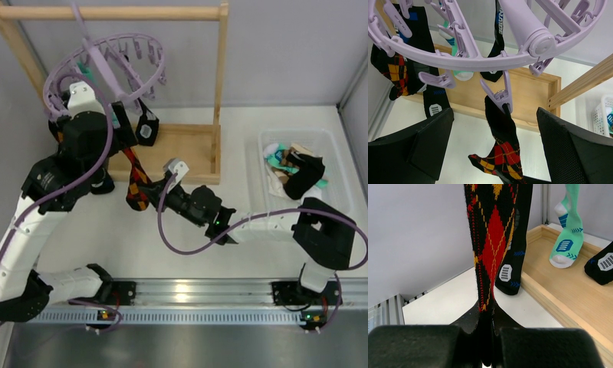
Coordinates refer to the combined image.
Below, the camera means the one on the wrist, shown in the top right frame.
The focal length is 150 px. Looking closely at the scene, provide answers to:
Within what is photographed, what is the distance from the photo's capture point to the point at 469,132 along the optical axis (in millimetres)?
533

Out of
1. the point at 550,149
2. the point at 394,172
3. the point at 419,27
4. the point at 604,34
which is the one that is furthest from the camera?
the point at 604,34

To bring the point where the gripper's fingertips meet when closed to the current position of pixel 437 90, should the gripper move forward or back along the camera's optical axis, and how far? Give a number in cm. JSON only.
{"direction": "forward", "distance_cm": 32.1}

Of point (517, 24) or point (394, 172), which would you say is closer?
point (394, 172)

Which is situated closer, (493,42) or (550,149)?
(550,149)

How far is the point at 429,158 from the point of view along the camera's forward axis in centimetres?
9.8

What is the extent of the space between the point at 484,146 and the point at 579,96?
46.9 cm

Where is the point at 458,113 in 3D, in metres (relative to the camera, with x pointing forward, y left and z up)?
(0.549, 0.124, -0.076)

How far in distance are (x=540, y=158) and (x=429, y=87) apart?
453 millimetres

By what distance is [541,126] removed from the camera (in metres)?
0.133

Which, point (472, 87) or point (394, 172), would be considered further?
point (472, 87)

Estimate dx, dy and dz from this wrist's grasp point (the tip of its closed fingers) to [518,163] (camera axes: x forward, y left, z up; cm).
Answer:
(9.8, -4.3, -9.9)

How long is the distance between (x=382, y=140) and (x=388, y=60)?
0.763 ft

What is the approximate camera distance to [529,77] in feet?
2.108

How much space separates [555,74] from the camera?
68.5cm

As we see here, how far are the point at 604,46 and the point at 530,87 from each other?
0.384 m

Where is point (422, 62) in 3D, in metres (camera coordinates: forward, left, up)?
(0.144, 0.068, 0.029)

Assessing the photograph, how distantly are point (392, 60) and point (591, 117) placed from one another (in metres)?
0.714

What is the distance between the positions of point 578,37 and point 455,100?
47.8 centimetres

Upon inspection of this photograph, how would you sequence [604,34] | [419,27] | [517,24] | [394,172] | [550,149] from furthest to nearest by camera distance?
[604,34] → [419,27] → [517,24] → [550,149] → [394,172]

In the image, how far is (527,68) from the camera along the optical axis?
614 millimetres

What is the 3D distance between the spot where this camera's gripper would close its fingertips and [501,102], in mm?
47

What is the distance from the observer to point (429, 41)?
1.163 feet

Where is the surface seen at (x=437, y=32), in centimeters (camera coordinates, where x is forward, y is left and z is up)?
(69.0, 25.5, 27.8)

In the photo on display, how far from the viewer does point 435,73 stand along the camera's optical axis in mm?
428

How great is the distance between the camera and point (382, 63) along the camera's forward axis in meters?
0.241

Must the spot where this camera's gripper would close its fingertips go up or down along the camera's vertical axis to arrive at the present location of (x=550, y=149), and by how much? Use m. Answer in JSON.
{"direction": "down", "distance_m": 0.024}
